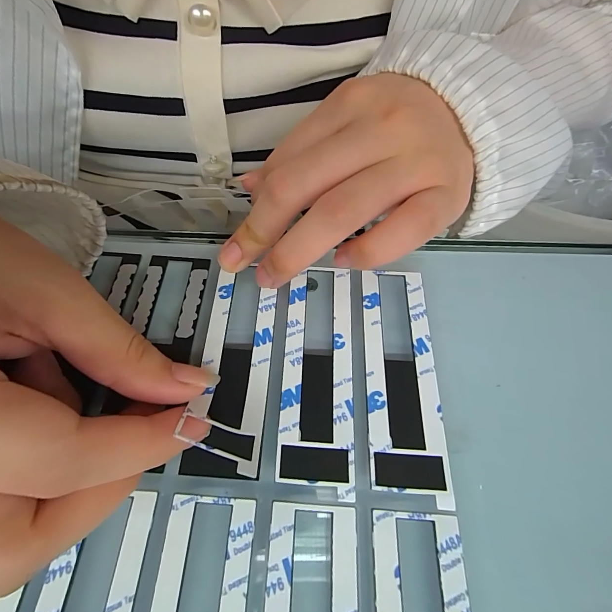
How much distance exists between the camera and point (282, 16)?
15.5 cm

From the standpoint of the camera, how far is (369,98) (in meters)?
0.122

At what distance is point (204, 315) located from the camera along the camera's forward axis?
0.473 feet

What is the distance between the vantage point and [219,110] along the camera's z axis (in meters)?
0.172

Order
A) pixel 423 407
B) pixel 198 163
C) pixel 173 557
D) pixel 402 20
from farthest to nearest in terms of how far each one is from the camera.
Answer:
pixel 198 163 → pixel 402 20 → pixel 423 407 → pixel 173 557

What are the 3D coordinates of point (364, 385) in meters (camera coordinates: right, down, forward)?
(0.022, 0.030, 0.136)

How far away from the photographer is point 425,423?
131 mm

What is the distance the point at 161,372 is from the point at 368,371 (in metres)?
0.077

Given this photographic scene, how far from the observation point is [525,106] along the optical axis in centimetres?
14.6

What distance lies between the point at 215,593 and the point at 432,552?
0.070 metres

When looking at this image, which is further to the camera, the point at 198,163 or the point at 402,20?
the point at 198,163

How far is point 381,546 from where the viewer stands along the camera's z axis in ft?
0.377

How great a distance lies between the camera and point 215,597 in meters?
0.107

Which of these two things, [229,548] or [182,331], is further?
[182,331]

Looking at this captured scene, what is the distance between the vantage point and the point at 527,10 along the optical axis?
7.58 inches

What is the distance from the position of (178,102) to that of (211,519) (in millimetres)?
190

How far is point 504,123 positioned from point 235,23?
0.461ft

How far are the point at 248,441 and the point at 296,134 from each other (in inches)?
4.74

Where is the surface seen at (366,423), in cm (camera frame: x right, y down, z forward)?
(2.2, 4.3, 13.0)

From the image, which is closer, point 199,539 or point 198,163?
point 199,539

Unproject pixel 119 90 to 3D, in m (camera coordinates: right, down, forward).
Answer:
(-0.097, -0.112, 0.160)

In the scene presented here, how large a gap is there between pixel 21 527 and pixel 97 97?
0.182 meters

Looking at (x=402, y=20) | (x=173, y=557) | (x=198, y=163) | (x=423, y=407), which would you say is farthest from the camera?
(x=198, y=163)
